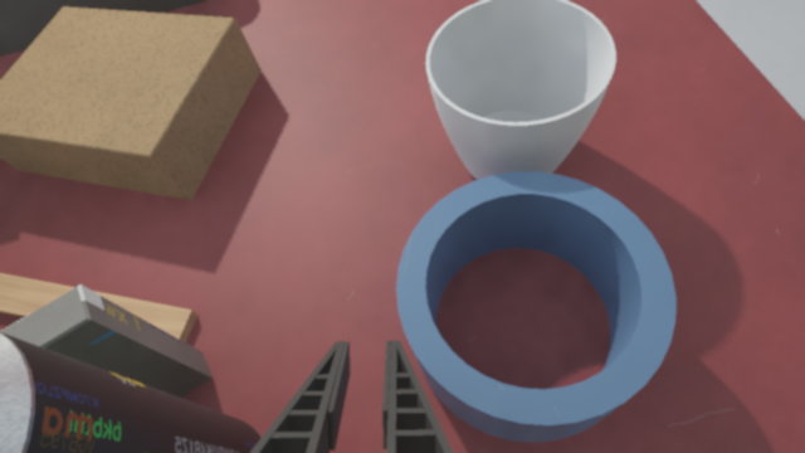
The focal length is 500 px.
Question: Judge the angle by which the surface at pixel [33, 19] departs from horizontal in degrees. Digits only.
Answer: 90

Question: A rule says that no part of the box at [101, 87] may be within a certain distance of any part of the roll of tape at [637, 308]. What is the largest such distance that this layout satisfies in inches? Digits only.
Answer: 5.6

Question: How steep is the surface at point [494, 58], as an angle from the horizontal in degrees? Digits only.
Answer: 78

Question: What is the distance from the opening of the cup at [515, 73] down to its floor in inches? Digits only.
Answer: 2.5

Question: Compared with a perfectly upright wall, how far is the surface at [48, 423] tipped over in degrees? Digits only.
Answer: 0

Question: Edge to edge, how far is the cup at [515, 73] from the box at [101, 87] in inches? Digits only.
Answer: 5.2

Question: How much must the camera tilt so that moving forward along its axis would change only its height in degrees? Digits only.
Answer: 31

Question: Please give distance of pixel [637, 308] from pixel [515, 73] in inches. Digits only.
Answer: 5.6

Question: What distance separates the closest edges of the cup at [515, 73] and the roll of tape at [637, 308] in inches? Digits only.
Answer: 0.4

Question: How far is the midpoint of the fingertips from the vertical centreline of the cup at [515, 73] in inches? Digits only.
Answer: 5.6

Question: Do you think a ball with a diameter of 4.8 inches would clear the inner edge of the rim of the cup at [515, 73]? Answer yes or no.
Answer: no

